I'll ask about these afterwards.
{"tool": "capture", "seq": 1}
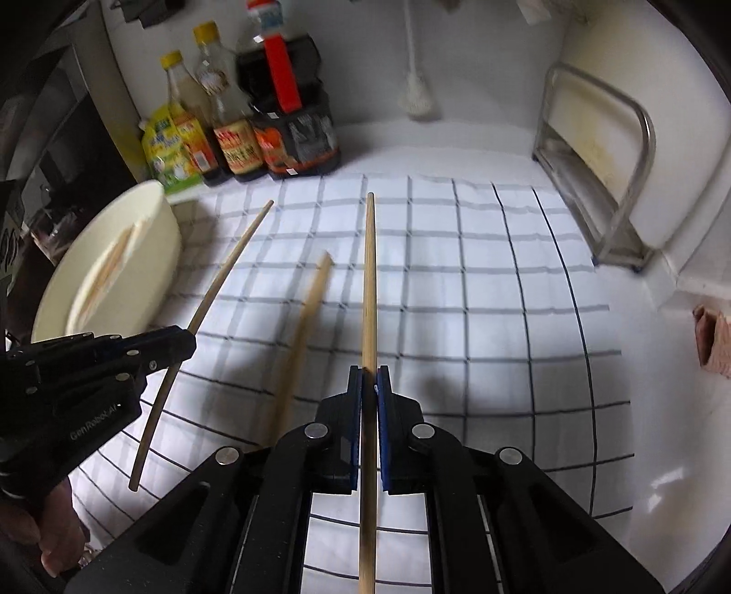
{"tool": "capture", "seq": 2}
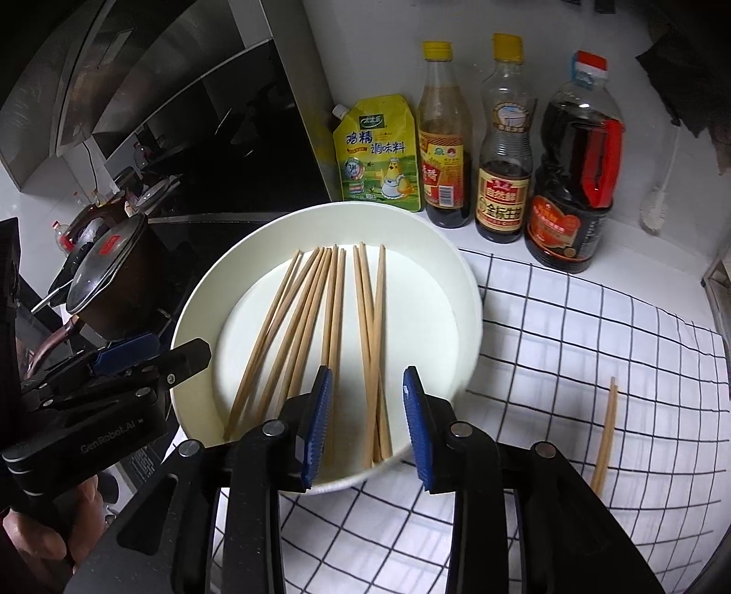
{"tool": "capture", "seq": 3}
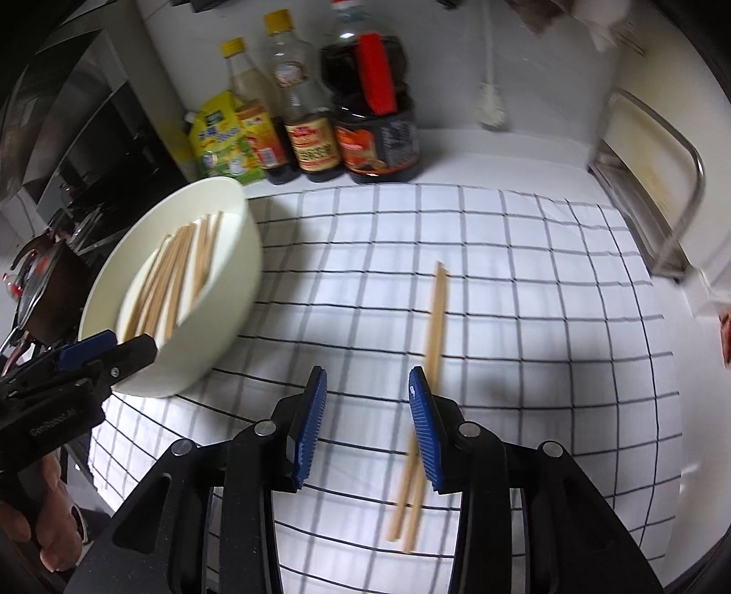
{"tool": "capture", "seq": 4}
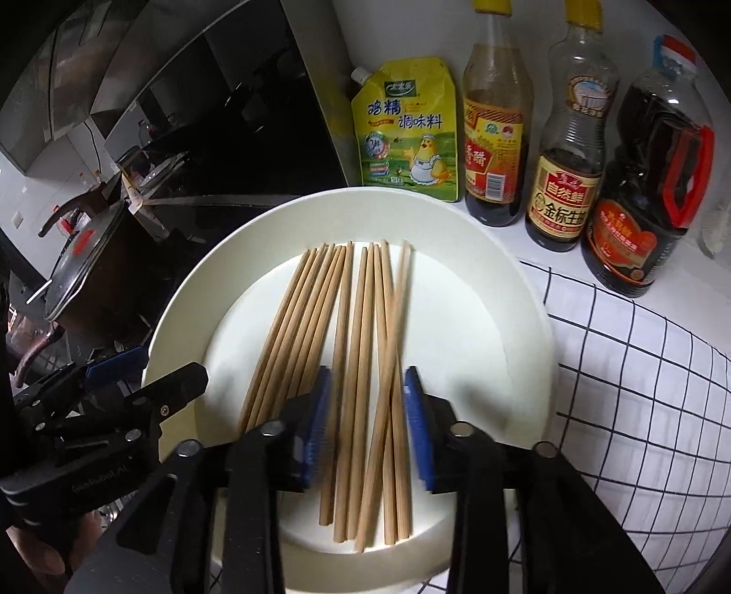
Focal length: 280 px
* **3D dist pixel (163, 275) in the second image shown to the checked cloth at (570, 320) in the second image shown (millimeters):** 517
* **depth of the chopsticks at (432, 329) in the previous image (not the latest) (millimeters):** 225
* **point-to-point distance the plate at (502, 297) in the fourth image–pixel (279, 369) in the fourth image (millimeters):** 171
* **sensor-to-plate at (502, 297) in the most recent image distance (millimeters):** 171
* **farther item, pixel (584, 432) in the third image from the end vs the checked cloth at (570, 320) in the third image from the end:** checked cloth at (570, 320) in the third image from the end
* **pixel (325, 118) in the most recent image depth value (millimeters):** 243
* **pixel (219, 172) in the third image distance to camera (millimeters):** 397
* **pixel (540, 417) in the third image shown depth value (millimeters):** 172
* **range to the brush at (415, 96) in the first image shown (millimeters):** 280
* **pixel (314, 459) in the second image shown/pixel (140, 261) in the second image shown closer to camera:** pixel (314, 459) in the second image shown
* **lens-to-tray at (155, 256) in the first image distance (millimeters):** 218
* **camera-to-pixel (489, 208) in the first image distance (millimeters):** 245
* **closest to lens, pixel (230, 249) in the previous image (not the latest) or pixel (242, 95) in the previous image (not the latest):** pixel (230, 249) in the previous image (not the latest)
